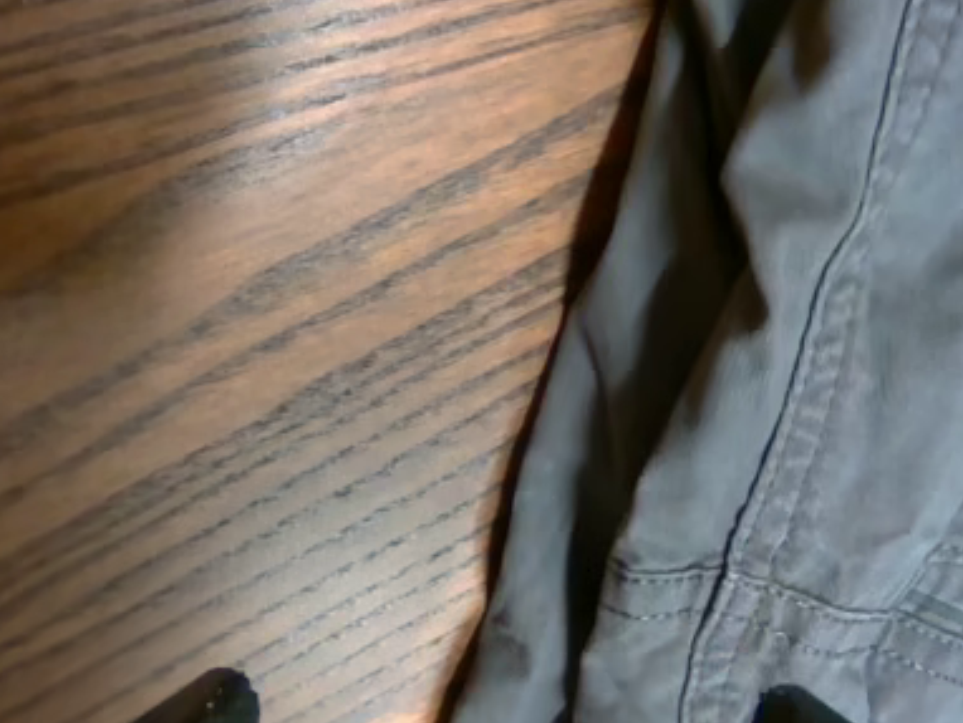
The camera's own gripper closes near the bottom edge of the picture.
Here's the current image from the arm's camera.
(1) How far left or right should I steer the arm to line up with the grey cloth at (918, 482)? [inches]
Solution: right: 3 inches
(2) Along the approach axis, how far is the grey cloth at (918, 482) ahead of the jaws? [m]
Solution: 0.06 meters
